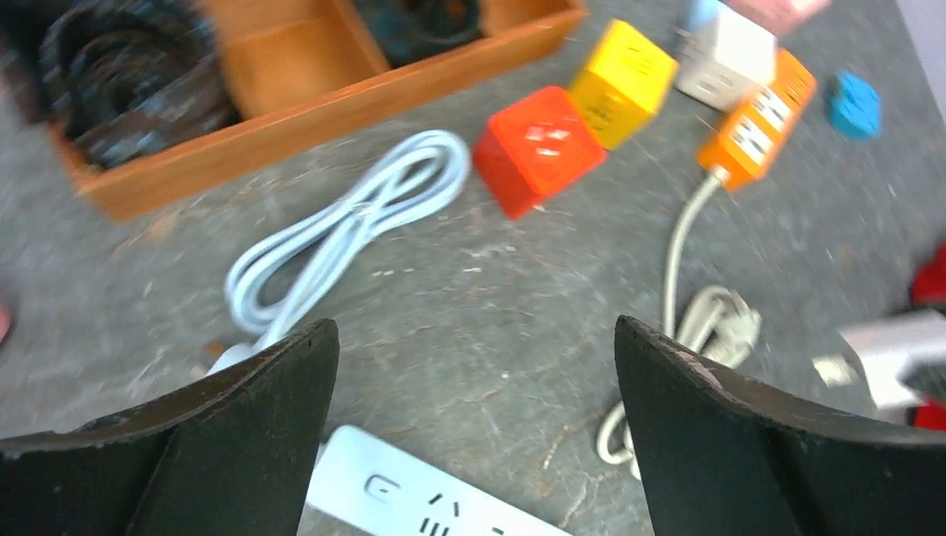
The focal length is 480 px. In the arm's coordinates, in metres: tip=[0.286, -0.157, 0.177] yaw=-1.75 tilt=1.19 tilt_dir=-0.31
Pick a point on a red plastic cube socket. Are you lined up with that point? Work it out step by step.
Red plastic cube socket: pixel (537, 151)
Spot straight below the gripper: (388, 372)
Offset right in the picture ≈ 0.077 m
Offset up in the picture ≈ 0.135 m
Picture right, in the arm's axes = (cos(yaw), sin(yaw)) = (cos(-1.75), sin(-1.75)) = (-0.178, -0.984)
Picture up, in the arm's axes = (-sin(yaw), cos(yaw)) = (0.984, -0.178)
Move = offset right × picture right + offset up × picture up = 0.077 × (-0.178, -0.984) + 0.135 × (0.984, -0.178) = (0.119, -0.100) m
Target = tip + move = (0.286, -0.157) + (0.119, -0.100) = (0.405, -0.257) m
Length of the move = √(0.119² + (-0.100)²) = 0.155 m
Lined up (within 0.02 m)? 0.155 ≥ 0.02, so no
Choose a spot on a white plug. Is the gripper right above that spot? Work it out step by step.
White plug: pixel (727, 56)
Spot straight below the gripper: (388, 372)
Offset right in the picture ≈ 0.259 m
Offset up in the picture ≈ 0.259 m
Picture right, in the arm's axes = (cos(yaw), sin(yaw)) = (cos(-1.75), sin(-1.75)) = (-0.178, -0.984)
Picture up, in the arm's axes = (-sin(yaw), cos(yaw)) = (0.984, -0.178)
Move = offset right × picture right + offset up × picture up = 0.259 × (-0.178, -0.984) + 0.259 × (0.984, -0.178) = (0.209, -0.301) m
Target = tip + move = (0.286, -0.157) + (0.209, -0.301) = (0.495, -0.458) m
Length of the move = √(0.209² + (-0.301)²) = 0.366 m
Lined up (within 0.02 m)? 0.366 ≥ 0.02, so no
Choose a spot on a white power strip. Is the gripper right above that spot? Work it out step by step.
White power strip: pixel (379, 490)
Spot straight below the gripper: (388, 372)
Offset right in the picture ≈ -0.006 m
Offset up in the picture ≈ -0.064 m
Picture right, in the arm's axes = (cos(yaw), sin(yaw)) = (cos(-1.75), sin(-1.75)) = (-0.178, -0.984)
Picture up, in the arm's axes = (-sin(yaw), cos(yaw)) = (0.984, -0.178)
Move = offset right × picture right + offset up × picture up = -0.006 × (-0.178, -0.984) + (-0.064) × (0.984, -0.178) = (-0.062, 0.017) m
Target = tip + move = (0.286, -0.157) + (-0.062, 0.017) = (0.224, -0.140) m
Length of the move = √((-0.062)² + 0.017²) = 0.064 m
Lined up (within 0.02 m)? 0.064 ≥ 0.02, so no
